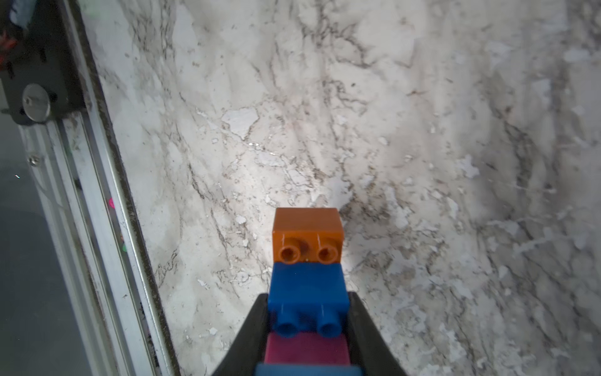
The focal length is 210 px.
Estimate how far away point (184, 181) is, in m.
0.184
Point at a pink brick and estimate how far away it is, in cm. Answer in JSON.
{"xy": [282, 353], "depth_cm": 7.8}
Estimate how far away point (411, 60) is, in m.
0.145
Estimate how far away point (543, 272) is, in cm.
14.2
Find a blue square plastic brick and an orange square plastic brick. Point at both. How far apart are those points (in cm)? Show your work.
Blue square plastic brick: pixel (307, 300), depth ≈ 7.9 cm
Orange square plastic brick: pixel (307, 229), depth ≈ 9.3 cm
Gap across the image ≈ 2.2 cm
Depth gap = 9.3 - 7.9 = 1.4 cm
Straight-line distance = sqrt(gap across the image^2 + depth gap^2) = sqrt(2.2^2 + 1.4^2) = 2.6 cm
